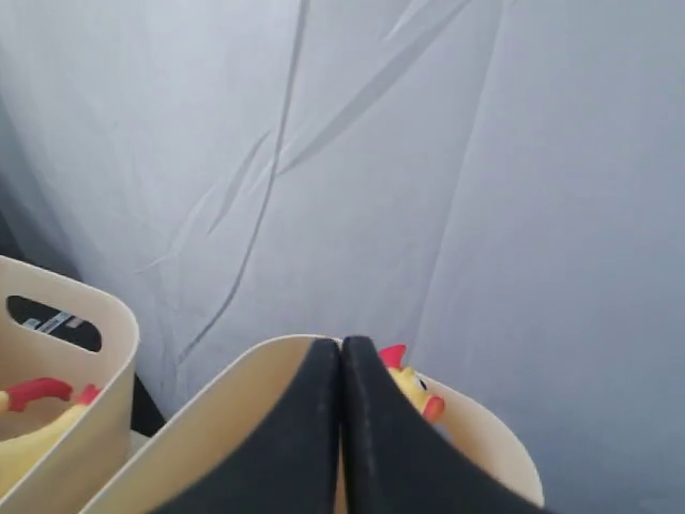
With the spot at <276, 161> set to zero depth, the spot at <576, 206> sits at -2.8 inches.
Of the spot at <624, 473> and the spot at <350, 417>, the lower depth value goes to the spot at <350, 417>.
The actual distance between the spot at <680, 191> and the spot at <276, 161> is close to 10.7 inches.
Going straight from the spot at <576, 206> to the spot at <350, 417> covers 11.8 inches.
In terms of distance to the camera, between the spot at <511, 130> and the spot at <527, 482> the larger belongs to the spot at <511, 130>.
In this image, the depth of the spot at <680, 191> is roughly 12.5 inches.
